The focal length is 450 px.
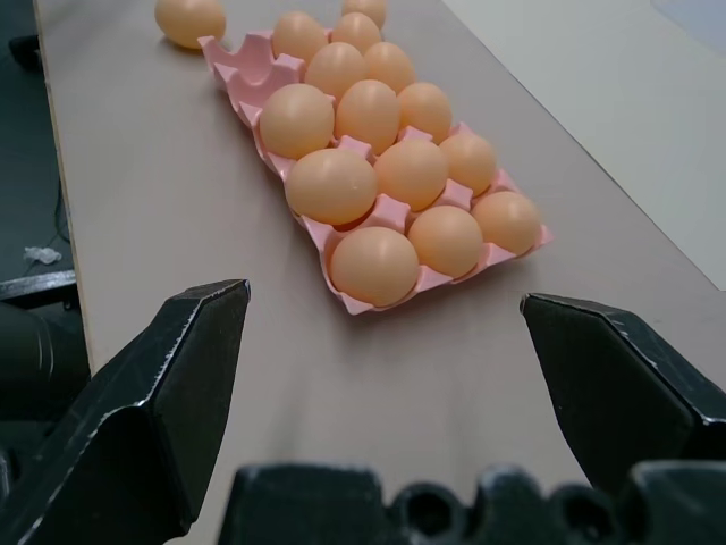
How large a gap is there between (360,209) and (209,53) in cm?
17.3

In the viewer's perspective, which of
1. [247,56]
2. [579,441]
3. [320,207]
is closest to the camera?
[579,441]

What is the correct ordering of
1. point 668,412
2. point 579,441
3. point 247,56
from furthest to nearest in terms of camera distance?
point 247,56 → point 579,441 → point 668,412

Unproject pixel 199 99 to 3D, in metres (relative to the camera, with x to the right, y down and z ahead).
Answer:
(-0.111, -0.120, 0.313)

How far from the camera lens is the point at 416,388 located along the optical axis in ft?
0.708

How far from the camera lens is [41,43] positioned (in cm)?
31.6

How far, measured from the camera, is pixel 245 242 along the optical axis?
0.250 m

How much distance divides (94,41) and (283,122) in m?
0.199

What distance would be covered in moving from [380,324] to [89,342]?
0.448ft

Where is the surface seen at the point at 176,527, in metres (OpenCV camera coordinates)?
(-0.027, 0.038, 0.066)

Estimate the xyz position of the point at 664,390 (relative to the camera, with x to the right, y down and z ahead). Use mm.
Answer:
(43, 17, 62)

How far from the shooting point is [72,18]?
0.338 m

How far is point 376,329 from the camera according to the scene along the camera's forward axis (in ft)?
0.761

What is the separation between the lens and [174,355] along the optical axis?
63 millimetres

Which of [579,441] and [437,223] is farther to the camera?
[437,223]

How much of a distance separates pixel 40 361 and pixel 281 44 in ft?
1.118

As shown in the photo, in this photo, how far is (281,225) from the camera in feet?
0.860

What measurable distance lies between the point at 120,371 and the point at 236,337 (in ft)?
0.114

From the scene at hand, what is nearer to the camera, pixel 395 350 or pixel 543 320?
pixel 543 320

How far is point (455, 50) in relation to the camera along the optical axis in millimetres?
441

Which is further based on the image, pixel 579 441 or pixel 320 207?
pixel 320 207

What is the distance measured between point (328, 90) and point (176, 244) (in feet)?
0.444

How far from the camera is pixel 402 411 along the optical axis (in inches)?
8.17
